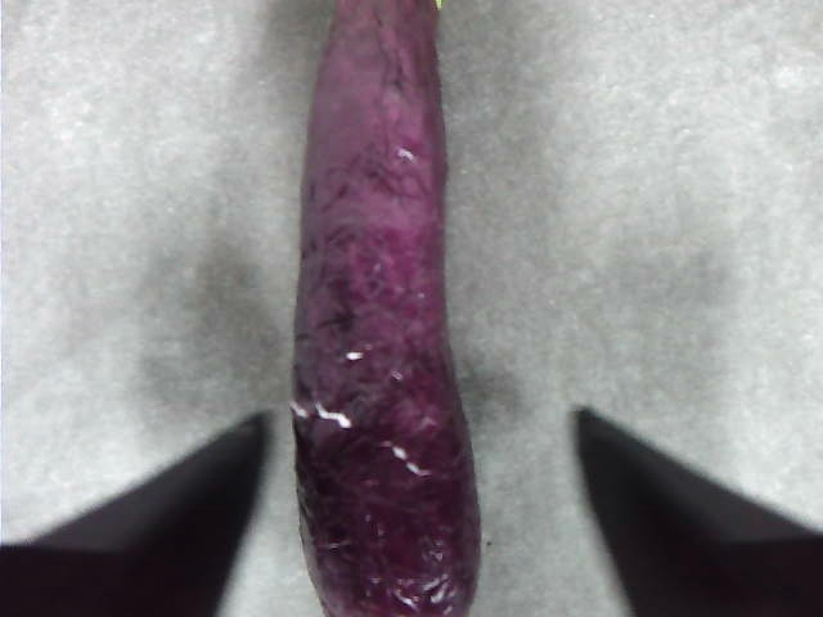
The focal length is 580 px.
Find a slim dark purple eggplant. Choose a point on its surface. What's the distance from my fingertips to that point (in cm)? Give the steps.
Where the fingertips would meet: at (420, 427), depth: about 13.3 cm
Slim dark purple eggplant: at (390, 519), depth: about 11.5 cm
Forward = object depth - fingertip depth = 11.5 - 13.3 = -1.8 cm
Right of the fingertips: about -0.6 cm
Down from the fingertips: about 1.5 cm
Distance = sqrt(forward^2 + right^2 + down^2) = sqrt((-1.8)^2 + (-0.6)^2 + 1.5^2) = 2.4 cm
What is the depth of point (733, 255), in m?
0.155
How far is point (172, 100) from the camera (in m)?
0.168
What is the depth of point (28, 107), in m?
0.170
